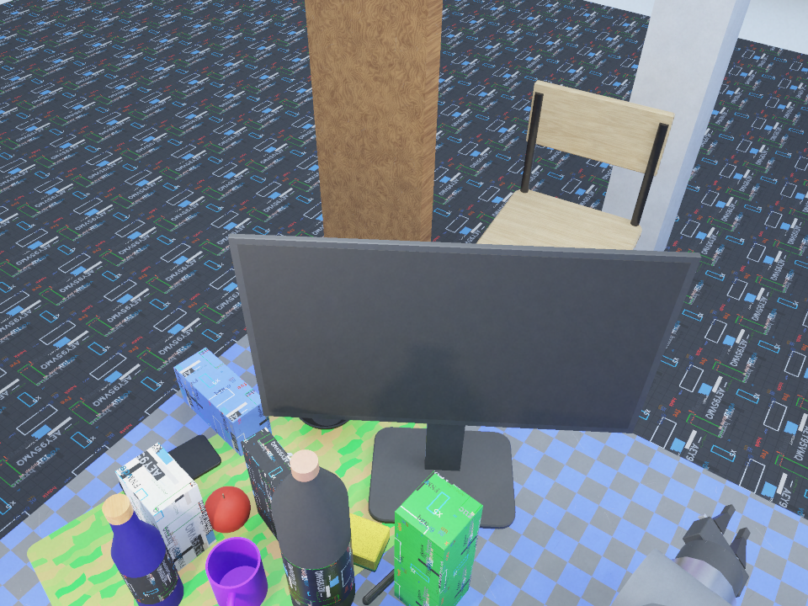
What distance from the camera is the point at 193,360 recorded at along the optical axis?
3.779 ft

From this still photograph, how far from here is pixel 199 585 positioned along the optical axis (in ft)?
3.19

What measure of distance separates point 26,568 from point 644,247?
7.532 feet

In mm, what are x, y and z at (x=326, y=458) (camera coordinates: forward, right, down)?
(1123, -124, 247)

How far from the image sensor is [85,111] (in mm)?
3691

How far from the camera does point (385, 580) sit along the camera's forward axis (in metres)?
0.97

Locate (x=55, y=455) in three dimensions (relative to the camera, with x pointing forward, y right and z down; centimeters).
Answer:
(215.6, -106.4, 46.6)

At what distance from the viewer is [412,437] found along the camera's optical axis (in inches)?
45.00

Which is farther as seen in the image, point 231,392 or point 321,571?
point 231,392

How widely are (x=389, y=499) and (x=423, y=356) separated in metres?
0.28

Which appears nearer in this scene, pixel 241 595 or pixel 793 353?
pixel 241 595

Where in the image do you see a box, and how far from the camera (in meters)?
(435, 544), 0.788 meters

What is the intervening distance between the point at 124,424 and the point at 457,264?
1.78 meters

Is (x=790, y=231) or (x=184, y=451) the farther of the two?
(x=790, y=231)

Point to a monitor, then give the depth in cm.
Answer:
(455, 347), 89.1 cm

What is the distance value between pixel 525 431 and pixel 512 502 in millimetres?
143

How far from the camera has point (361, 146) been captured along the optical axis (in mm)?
2150

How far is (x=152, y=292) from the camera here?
2.69 m

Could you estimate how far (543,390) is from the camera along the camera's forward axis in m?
0.94
